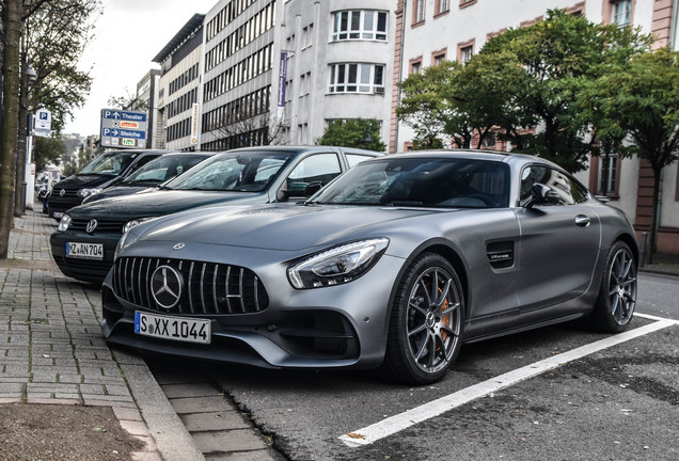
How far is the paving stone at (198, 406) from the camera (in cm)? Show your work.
Endpoints: (172, 406), (228, 402)
Physical size: about 29.4 cm
Size in the image = sqrt((228 - 172)^2 + (406 - 402)^2) = 56 px
Focal length: about 880 px
Depth = focal length * physical size / size in the image = 880 * 29.4 / 56 = 462.0 cm
